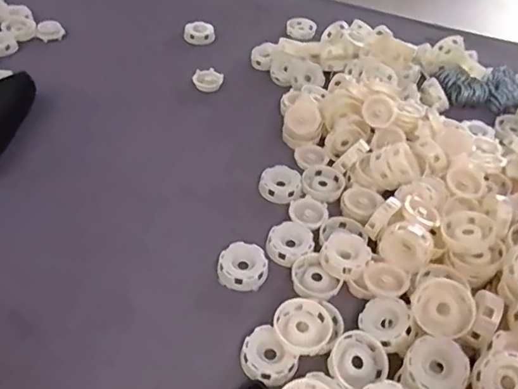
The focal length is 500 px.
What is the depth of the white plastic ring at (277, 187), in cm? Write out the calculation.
Opposite edges: (258, 185), (301, 185)
True size: about 6.3 cm
Apparent size = 301 - 258 = 43 px
Depth = focal length * true size / apparent size = 500 * 6.3 / 43 = 73.3 cm
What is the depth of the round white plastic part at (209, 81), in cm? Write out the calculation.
Opposite edges: (191, 79), (223, 79)
True size: about 5.9 cm
Apparent size = 223 - 191 = 32 px
Depth = focal length * true size / apparent size = 500 * 5.9 / 32 = 92.2 cm
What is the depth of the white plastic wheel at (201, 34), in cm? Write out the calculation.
Opposite edges: (183, 35), (215, 35)
True size: about 6.7 cm
Apparent size = 215 - 183 = 32 px
Depth = focal length * true size / apparent size = 500 * 6.7 / 32 = 104.7 cm
